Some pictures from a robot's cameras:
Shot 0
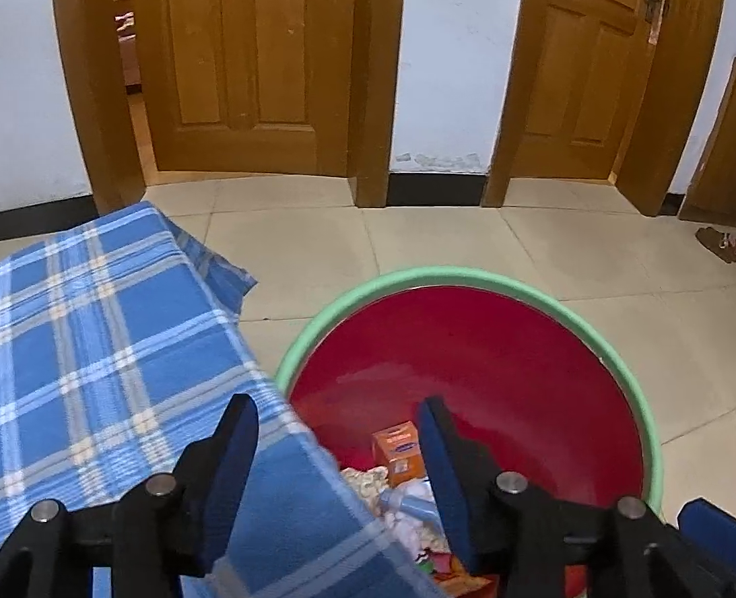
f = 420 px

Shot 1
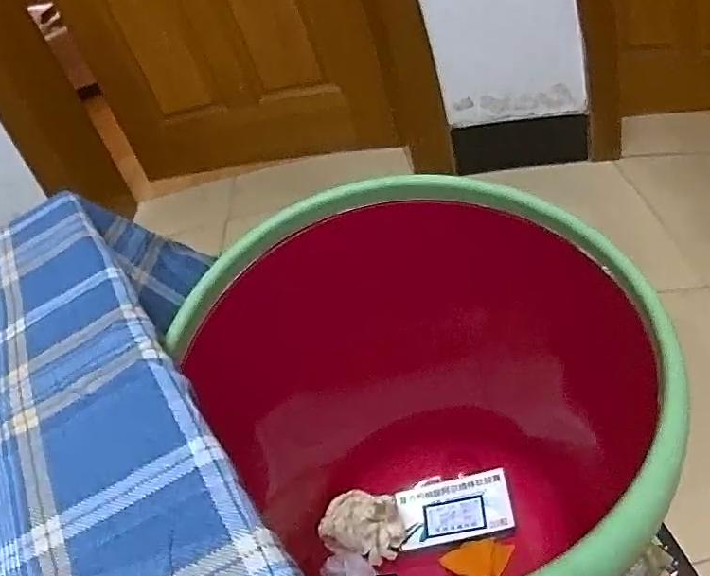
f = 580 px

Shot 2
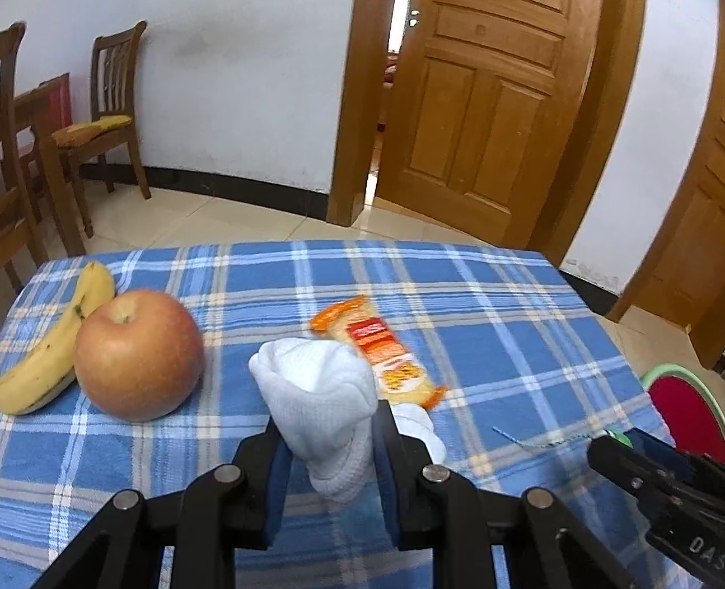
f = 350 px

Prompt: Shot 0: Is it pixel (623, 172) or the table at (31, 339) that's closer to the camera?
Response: table at (31, 339)

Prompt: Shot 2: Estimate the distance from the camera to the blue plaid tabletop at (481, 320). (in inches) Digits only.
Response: 10.6

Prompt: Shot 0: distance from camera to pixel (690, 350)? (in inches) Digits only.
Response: 39.4

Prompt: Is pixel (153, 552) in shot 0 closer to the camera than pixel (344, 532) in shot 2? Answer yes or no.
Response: Yes.

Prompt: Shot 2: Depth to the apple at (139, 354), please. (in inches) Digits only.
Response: 5.1

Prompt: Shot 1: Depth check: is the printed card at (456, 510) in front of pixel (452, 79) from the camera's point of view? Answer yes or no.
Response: Yes.

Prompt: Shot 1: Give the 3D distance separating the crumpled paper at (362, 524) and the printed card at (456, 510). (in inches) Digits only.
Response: 2.9

